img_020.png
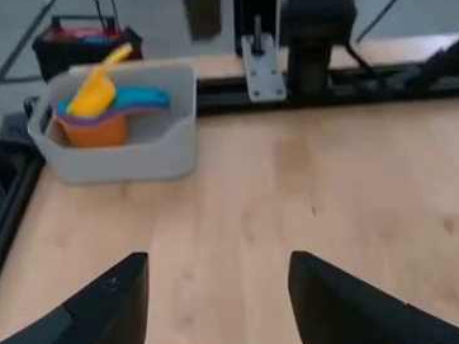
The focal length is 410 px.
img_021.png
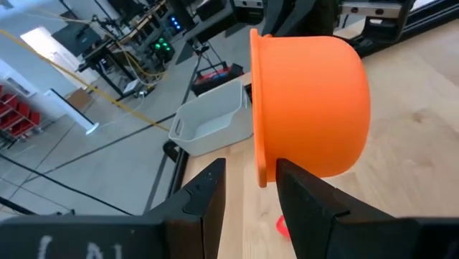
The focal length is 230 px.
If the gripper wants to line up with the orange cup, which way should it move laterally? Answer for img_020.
left

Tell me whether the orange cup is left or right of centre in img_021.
right

